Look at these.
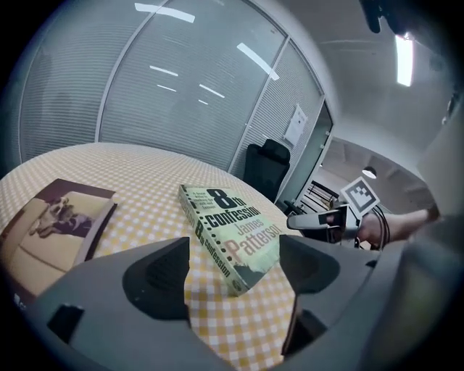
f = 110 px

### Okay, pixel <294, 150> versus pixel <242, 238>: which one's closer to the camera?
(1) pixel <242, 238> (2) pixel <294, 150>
1

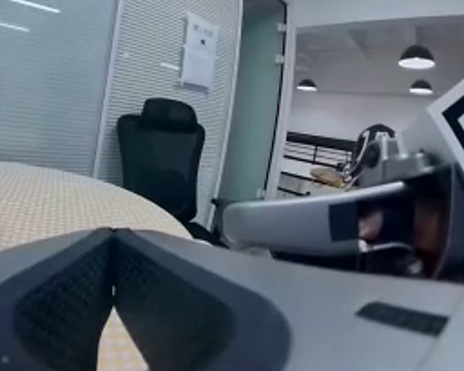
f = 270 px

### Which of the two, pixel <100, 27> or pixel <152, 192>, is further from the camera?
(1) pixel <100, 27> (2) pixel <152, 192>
2

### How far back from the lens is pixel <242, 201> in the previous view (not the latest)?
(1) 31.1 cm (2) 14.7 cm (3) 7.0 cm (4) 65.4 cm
1

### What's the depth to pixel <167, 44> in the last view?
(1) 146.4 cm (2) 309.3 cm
1

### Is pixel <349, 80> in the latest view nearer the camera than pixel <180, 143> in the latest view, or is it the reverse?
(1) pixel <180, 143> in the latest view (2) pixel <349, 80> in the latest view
1

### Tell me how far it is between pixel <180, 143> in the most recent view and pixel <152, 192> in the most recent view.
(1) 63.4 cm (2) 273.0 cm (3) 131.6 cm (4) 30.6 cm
4

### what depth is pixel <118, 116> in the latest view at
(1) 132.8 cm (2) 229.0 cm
1

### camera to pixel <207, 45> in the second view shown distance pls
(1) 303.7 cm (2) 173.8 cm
2

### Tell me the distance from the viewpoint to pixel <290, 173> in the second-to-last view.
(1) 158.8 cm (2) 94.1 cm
1

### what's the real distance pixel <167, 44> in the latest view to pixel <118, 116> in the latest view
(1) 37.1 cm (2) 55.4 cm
2

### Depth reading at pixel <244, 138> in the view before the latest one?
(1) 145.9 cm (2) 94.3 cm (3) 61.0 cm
2

